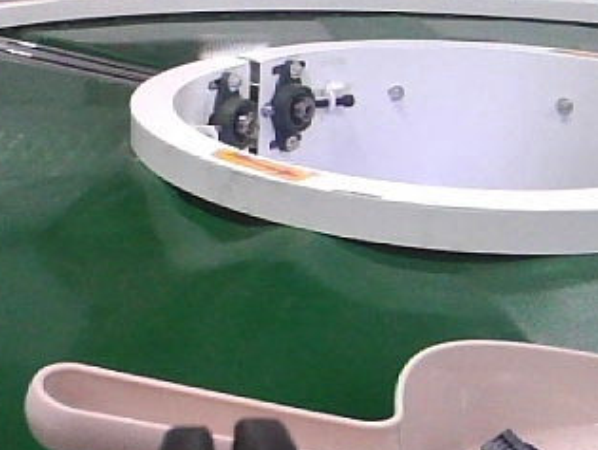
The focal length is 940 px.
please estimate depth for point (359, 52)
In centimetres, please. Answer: 114.1 centimetres
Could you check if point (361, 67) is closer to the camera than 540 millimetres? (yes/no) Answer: no
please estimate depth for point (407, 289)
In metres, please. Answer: 0.577 metres
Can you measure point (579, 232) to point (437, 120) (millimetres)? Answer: 565 millimetres
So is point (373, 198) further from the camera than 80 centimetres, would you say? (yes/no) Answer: no
